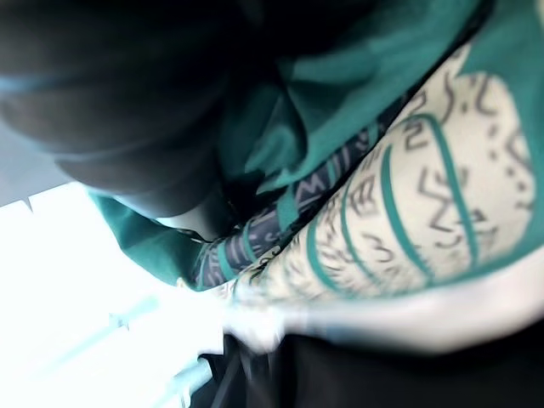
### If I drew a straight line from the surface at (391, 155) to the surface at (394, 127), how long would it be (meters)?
about 0.007 meters

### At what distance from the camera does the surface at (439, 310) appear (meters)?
about 0.096 meters

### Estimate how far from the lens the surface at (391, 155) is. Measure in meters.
about 0.065 meters

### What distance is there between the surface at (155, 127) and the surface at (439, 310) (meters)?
about 0.114 meters

